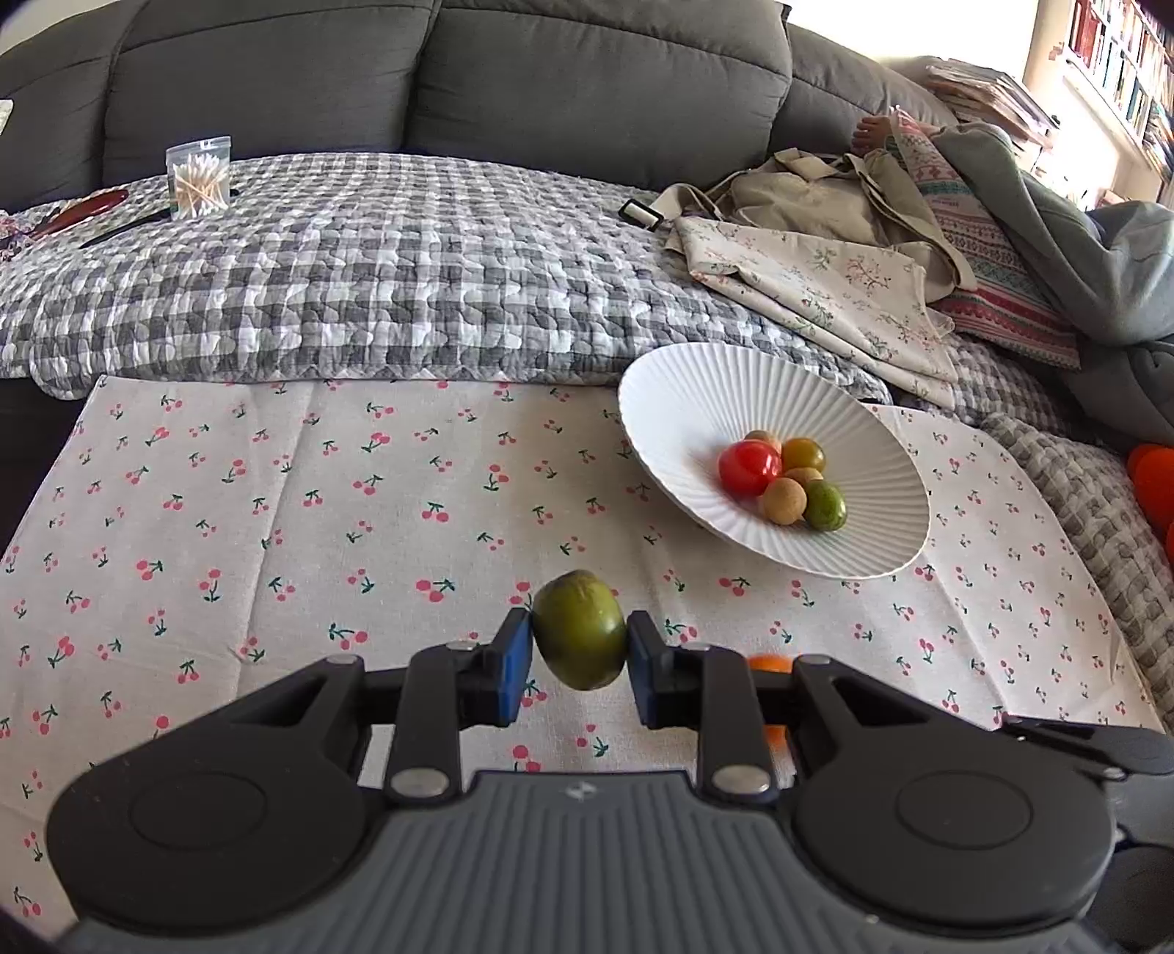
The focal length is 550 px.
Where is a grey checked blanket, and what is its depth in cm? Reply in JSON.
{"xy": [331, 272], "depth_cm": 33.6}
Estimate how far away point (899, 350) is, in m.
0.459
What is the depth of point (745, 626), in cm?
26.5
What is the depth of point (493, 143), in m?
0.678
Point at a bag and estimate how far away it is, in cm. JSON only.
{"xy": [822, 257], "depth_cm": 54.8}
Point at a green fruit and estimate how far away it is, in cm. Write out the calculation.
Location: (580, 630)
Opposite edges: (558, 578), (604, 687)
Size in the image = √((604 - 558)² + (687 - 578)²) = 118 px
Physical size ≈ 3.3 cm
Distance = focal length × physical size / size in the image = 550 × 3.3 / 118 = 15.4 cm
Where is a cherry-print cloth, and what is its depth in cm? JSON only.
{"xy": [294, 514], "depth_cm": 26.0}
